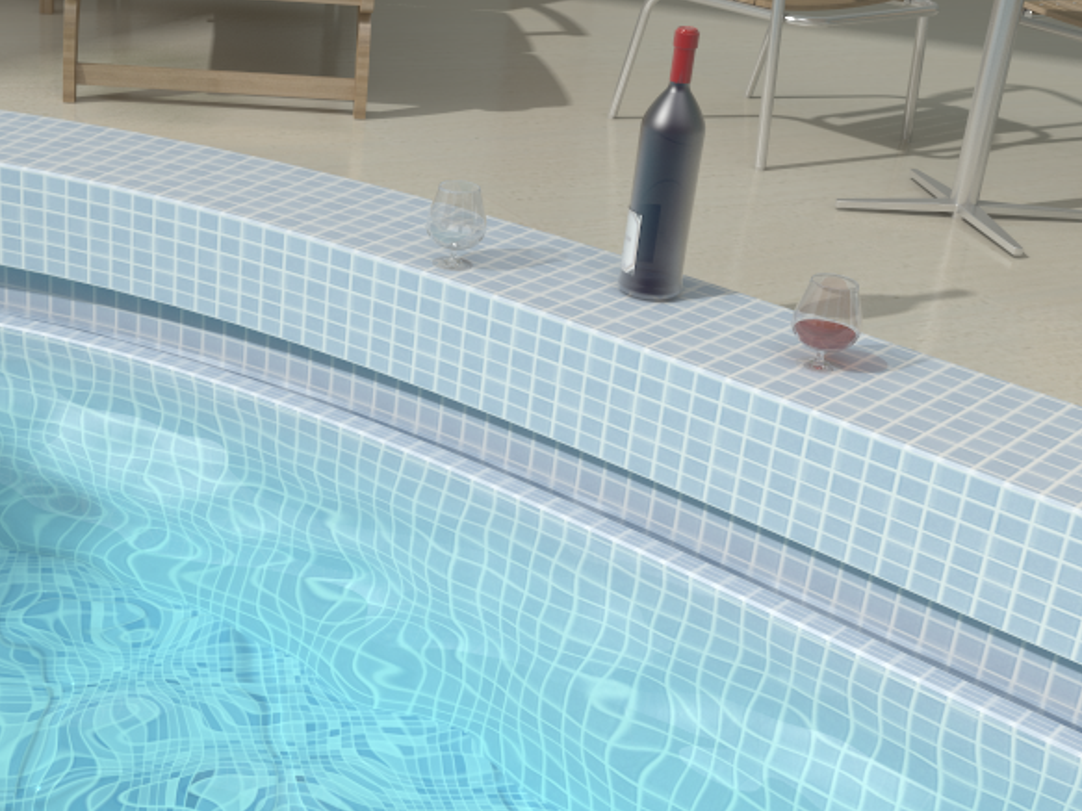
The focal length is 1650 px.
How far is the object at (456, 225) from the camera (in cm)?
275.3
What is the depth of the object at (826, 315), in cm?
245.0
